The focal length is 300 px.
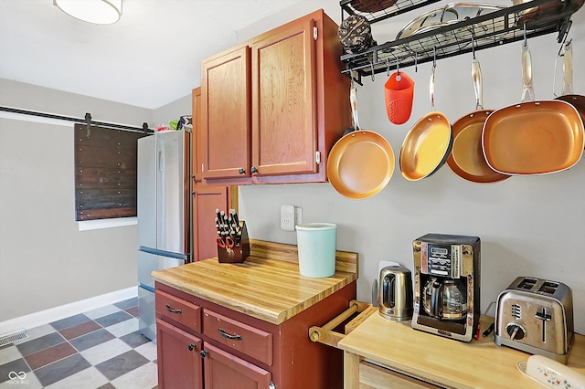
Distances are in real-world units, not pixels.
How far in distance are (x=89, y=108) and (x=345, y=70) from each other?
3.19 metres

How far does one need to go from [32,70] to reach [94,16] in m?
1.54

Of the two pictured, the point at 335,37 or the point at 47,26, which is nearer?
the point at 335,37

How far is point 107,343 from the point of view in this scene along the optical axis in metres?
2.61

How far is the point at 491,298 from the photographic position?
3.91 ft

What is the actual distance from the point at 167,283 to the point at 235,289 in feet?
1.35

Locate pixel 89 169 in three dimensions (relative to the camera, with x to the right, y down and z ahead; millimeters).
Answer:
(-2237, -276, 3299)

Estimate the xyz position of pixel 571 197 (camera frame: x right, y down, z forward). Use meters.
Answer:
(0.98, 0.01, 1.05)

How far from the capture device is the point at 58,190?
3107 mm

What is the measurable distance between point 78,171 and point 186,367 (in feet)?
9.04

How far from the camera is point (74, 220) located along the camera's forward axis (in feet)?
10.6

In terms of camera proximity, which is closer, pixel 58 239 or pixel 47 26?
pixel 47 26

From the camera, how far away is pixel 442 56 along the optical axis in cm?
126

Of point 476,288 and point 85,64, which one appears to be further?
point 85,64

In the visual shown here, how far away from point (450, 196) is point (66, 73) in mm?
3219

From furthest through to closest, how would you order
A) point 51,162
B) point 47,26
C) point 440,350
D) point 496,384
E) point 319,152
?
point 51,162 > point 47,26 > point 319,152 > point 440,350 > point 496,384

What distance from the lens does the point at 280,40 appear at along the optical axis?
1461mm

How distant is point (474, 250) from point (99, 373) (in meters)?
2.60

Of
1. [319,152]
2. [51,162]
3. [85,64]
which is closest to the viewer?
[319,152]

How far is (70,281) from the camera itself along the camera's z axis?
3221mm

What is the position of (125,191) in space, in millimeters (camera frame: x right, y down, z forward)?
(-2006, -38, 3607)

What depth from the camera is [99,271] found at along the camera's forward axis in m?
3.45

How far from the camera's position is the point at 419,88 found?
4.46 ft
